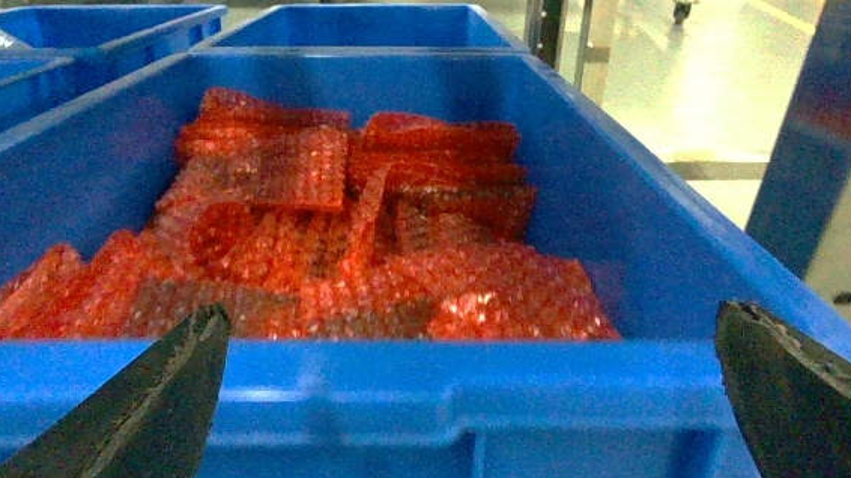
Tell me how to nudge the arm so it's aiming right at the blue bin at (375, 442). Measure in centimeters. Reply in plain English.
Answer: The planar move that aligns the end effector with the blue bin at (375, 442) is 1.8 cm to the left and 5.5 cm down.
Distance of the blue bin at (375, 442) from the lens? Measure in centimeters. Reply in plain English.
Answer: The depth of the blue bin at (375, 442) is 14.7 cm.
